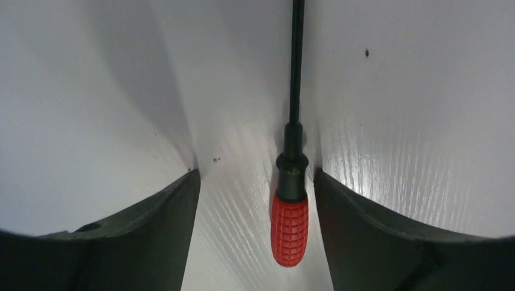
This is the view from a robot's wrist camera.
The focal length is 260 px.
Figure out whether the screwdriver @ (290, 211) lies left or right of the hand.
right
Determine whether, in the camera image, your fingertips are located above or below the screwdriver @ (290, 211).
above
